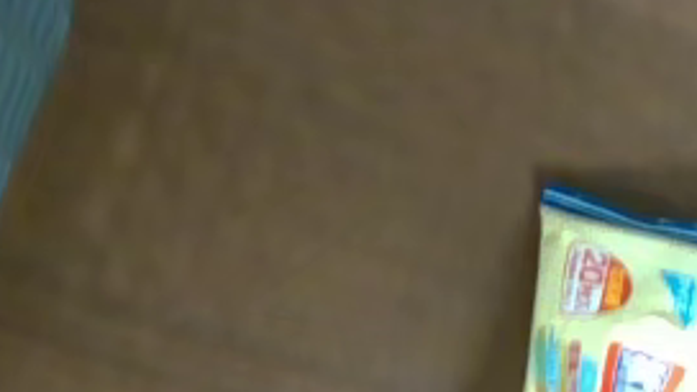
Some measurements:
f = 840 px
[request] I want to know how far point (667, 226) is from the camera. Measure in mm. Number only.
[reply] 417
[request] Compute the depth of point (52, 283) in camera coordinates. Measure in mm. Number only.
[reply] 414
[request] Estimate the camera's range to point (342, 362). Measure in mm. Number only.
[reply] 425
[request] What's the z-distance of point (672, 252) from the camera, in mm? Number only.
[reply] 411
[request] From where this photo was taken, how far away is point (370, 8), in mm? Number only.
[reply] 444
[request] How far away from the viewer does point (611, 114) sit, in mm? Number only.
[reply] 453
